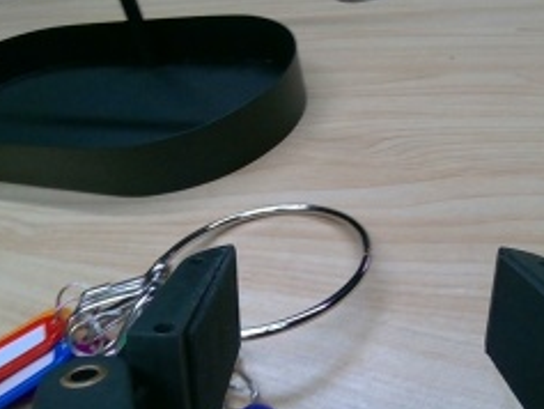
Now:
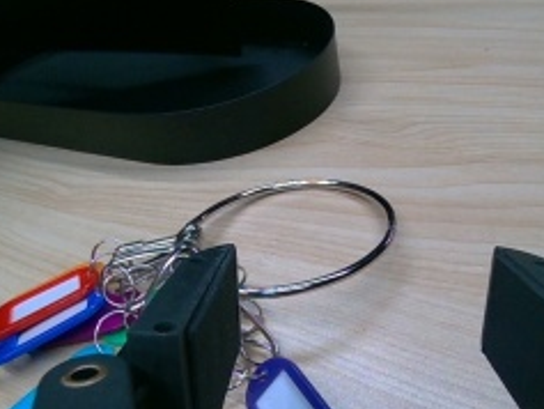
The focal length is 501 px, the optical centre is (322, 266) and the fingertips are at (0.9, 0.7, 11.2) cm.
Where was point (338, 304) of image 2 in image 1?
[318, 339]
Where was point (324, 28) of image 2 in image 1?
[286, 44]
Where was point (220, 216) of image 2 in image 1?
[190, 249]
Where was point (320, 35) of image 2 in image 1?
[282, 51]
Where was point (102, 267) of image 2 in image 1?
[68, 315]
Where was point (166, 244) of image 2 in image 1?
[134, 286]
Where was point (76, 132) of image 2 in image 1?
[37, 165]
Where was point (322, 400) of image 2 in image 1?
out of view
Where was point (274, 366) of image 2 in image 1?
out of view
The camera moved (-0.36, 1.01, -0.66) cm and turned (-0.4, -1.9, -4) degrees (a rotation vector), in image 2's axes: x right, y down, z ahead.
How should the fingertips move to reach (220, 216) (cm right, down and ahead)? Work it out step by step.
Match in image 1: (190, 249)
Lens distortion: small
Corrected for the turn = (190, 249) rotated by (0.4, 1.9, 4) degrees = (209, 237)
Shift in y = 237 - 216 = 21 px
Pixels from centre = 237 - 266 = -29 px
Depth = (focal length * move down - pixels from centre * move ahead) / shift = (501 * 1.01 - (-29) * (-0.66)) / 21 = (506.01 - 19.14) / 21 = 486.87 / 21 = 23.2 cm
Right of the camera = (x - centre x) * depth / focal length = (220 - 322) * 23.2 / 501 = -4.7 cm
Down from the camera = (y - centre y) * depth / focal length = (216 - 266) * 23.2 / 501 = -2.3 cm
From the fingertips = (right, down, depth) - fingertips = (-4.7, -2.3, 23.2) - (0.9, 0.7, 11.2) = (-5.6, -3.0, 12.0) cm
Between the fingers? no
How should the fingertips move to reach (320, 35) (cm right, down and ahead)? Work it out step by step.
Match in image 1: (282, 51)
Lens distortion: small
Corrected for the turn = (282, 51) rotated by (0.4, 1.9, 4) degrees = (314, 46)
Shift in y = 46 - 35 = 11 px
Pixels from centre = 46 - 266 = -220 px
Depth = (focal length * move down - pixels from centre * move ahead) / shift = (501 * 1.01 - (-220) * (-0.66)) / 11 = (506.01 - 145.2) / 11 = 360.81 / 11 = 32.8 cm
Right of the camera = (x - centre x) * depth / focal length = (320 - 322) * 32.8 / 501 = -0.1 cm
Down from the camera = (y - centre y) * depth / focal length = (35 - 266) * 32.8 / 501 = -15.1 cm
From the fingertips = (right, down, depth) - fingertips = (-0.1, -15.1, 32.8) - (0.9, 0.7, 11.2) = (-1.0, -15.8, 21.6) cm
Between the fingers? no
